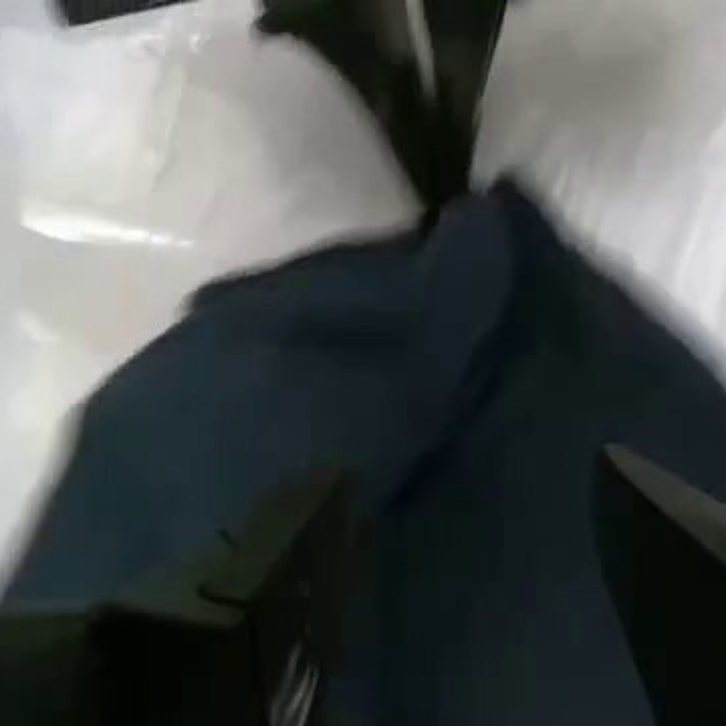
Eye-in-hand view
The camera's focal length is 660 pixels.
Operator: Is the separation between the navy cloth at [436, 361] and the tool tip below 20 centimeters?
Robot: Yes.
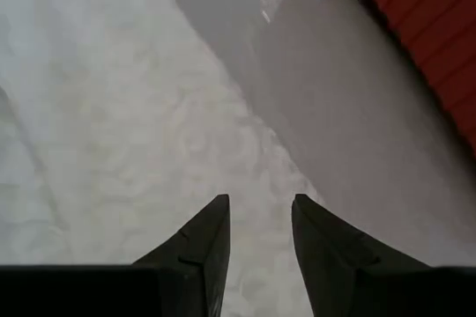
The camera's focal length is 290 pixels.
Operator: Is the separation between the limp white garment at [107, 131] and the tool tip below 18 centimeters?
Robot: Yes.
